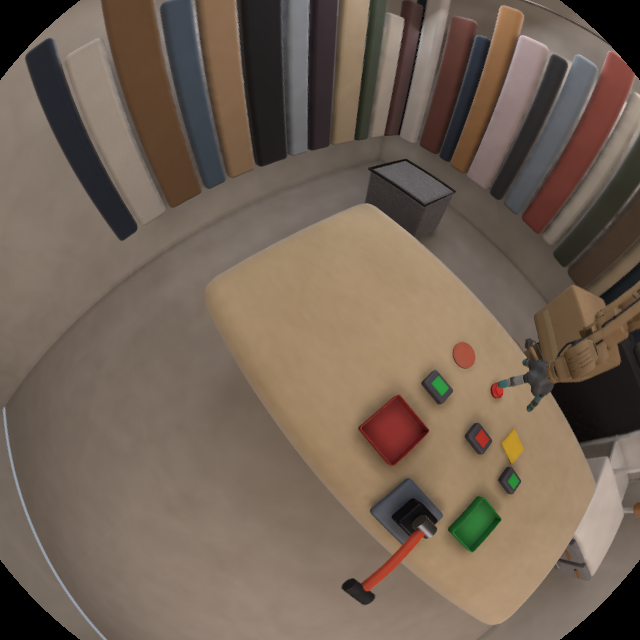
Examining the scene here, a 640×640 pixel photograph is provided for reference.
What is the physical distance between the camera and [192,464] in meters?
1.072

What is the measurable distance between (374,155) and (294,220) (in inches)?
60.73

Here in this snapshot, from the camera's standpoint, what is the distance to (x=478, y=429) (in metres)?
0.546

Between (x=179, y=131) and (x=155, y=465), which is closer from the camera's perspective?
(x=179, y=131)

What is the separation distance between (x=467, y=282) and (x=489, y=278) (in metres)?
0.293

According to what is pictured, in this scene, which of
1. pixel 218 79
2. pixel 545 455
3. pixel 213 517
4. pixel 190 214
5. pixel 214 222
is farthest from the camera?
pixel 214 222

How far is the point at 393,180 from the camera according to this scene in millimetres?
1516

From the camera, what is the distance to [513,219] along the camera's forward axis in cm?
157.8

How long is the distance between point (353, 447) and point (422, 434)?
192 mm

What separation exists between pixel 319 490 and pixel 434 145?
2.550 meters

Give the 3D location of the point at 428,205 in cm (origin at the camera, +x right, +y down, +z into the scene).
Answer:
(75.6, -79.8, 143.3)

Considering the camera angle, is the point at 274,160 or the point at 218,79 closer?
the point at 218,79

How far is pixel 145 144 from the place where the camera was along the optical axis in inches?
27.97

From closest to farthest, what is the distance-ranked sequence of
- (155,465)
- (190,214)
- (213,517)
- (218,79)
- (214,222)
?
(218,79) → (213,517) → (155,465) → (190,214) → (214,222)

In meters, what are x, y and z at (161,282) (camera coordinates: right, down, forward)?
(-1.249, -0.295, 1.601)

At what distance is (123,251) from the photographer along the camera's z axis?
1439mm

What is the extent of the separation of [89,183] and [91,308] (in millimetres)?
1404

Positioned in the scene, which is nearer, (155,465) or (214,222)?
(155,465)

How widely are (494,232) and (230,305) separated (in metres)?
2.438

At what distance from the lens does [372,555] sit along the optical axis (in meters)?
0.866

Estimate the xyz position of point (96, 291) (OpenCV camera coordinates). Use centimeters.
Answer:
(-194.7, -24.8, 145.0)

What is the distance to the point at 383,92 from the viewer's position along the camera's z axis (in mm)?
1186

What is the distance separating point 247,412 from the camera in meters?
1.234
